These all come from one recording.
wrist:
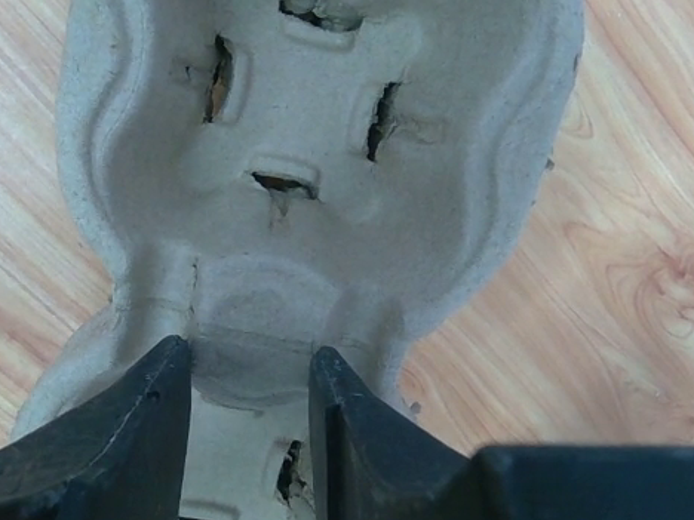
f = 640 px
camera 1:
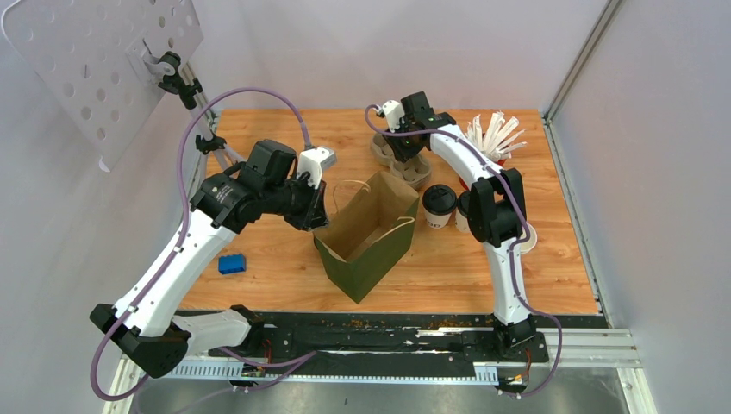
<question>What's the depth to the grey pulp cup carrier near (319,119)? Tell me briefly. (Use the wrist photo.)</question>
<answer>Depth: 6.8 inches.</answer>
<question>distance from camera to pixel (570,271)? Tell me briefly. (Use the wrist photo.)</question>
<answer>9.8 inches, roughly.</answer>
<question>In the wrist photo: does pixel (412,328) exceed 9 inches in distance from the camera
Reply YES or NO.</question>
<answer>NO</answer>
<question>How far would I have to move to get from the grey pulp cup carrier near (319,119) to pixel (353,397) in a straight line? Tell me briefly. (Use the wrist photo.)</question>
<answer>Best guess: 3.6 inches.</answer>
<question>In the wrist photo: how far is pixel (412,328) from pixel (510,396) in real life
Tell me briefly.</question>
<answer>4.8 inches or so.</answer>
